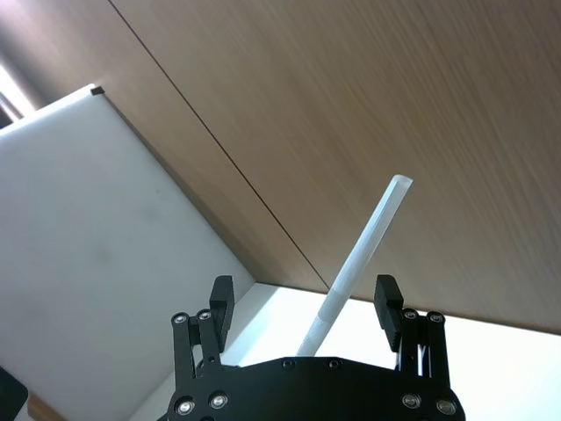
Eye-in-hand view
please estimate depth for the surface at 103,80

Roughly 0.772 m from the viewpoint.

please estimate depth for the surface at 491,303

Roughly 0.428 m from the viewpoint.

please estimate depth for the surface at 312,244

Roughly 0.635 m from the viewpoint.

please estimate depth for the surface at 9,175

Roughly 0.712 m from the viewpoint.

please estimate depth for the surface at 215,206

Roughly 0.831 m from the viewpoint.

